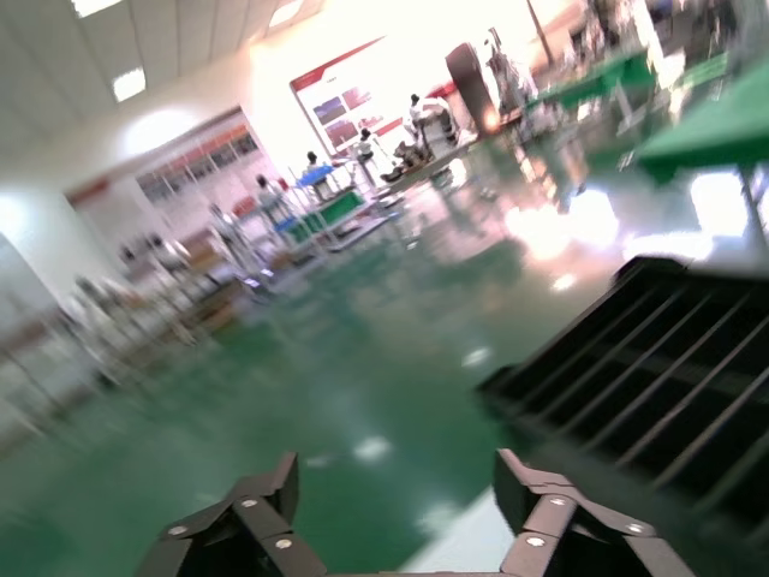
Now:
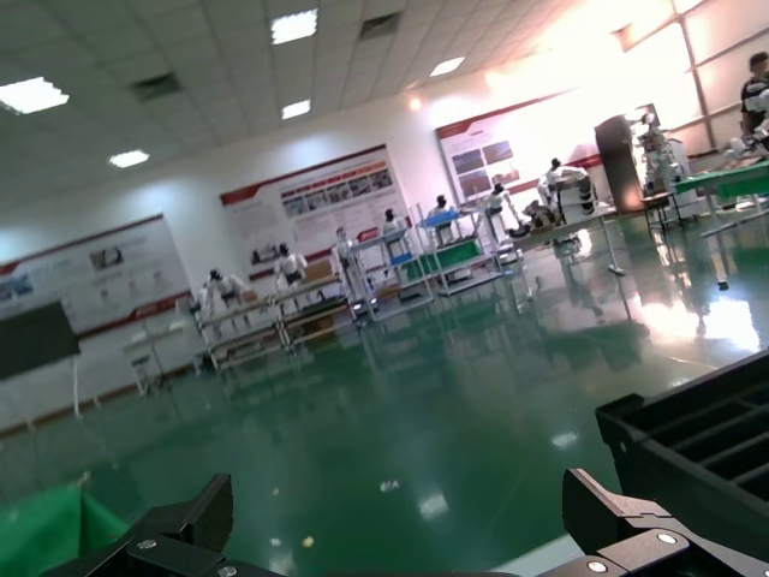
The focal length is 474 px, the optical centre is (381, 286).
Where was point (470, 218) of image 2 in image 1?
[344, 168]
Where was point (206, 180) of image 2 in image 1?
[44, 183]
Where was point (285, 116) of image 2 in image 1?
[118, 94]
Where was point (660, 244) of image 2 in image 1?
[521, 162]
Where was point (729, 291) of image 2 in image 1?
[587, 193]
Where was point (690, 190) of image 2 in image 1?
[538, 105]
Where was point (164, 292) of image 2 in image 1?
[27, 316]
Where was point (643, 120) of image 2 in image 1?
[487, 44]
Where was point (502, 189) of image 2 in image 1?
[369, 133]
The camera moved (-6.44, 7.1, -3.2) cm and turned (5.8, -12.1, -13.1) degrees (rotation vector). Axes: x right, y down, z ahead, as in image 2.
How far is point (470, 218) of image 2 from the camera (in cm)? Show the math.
Same point in image 1: (344, 168)
Lens distortion: small
Without the rotation = (344, 168) rotated by (-5.8, 12.1, 13.1) degrees = (466, 223)
Parallax in y = 223 − 218 = 5 px, too small to triangulate
Depth by eye ≈ 686.6 cm
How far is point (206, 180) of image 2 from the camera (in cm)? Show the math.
Same point in image 1: (44, 183)
Lens distortion: small
Without the rotation = (44, 183) rotated by (-5.8, 12.1, 13.1) degrees = (203, 187)
Parallax in y = 187 − 180 = 7 px, too small to triangulate
Depth by eye ≈ 713.4 cm
